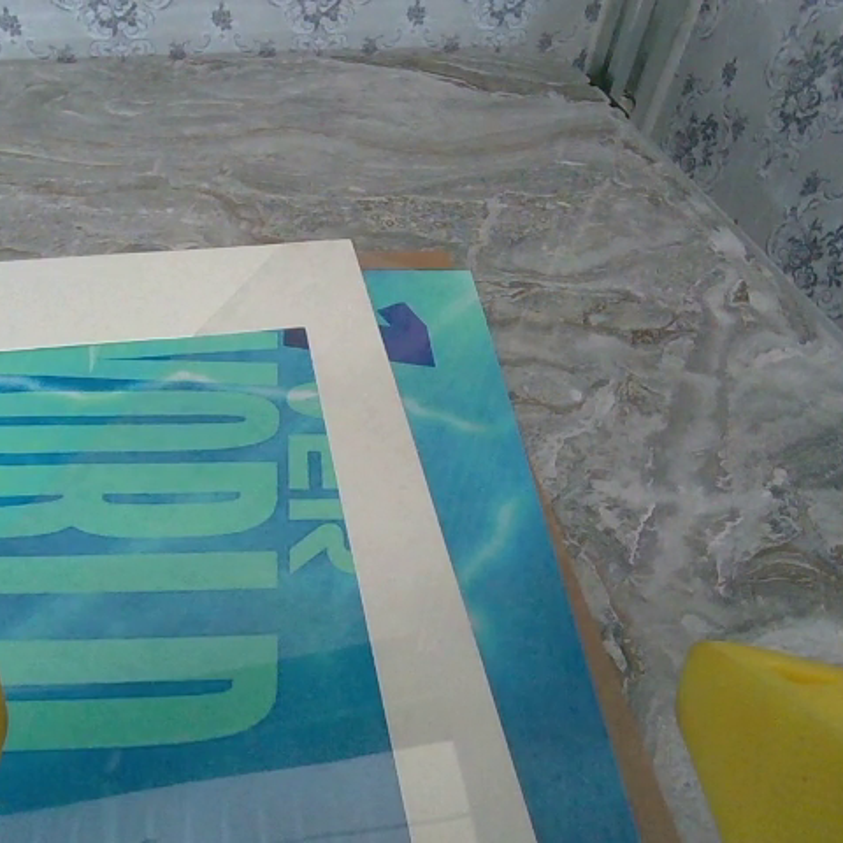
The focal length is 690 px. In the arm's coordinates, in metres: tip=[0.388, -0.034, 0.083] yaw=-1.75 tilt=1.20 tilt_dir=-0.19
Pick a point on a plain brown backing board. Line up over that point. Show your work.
Plain brown backing board: at (650, 808)
Where the gripper would land: (330, 811)
Offset right in the picture ≈ 0.067 m
Offset up in the picture ≈ 0.001 m
Picture right, in the arm's axes = (cos(yaw), sin(yaw)) = (cos(-1.75), sin(-1.75)) = (-0.178, -0.984)
Picture up, in the arm's axes = (-sin(yaw), cos(yaw)) = (0.984, -0.178)
Move = offset right · picture right + offset up · picture up = 0.067 · (-0.178, -0.984) + 0.001 · (0.984, -0.178) = (-0.011, -0.066) m
New position = tip + move = (0.388, -0.034) + (-0.011, -0.066) = (0.377, -0.100) m
Length of the move = √((-0.011)² + (-0.066)²) = 0.067 m
Already lined up (within 0.02 m)? 0.067 ≥ 0.02, so no
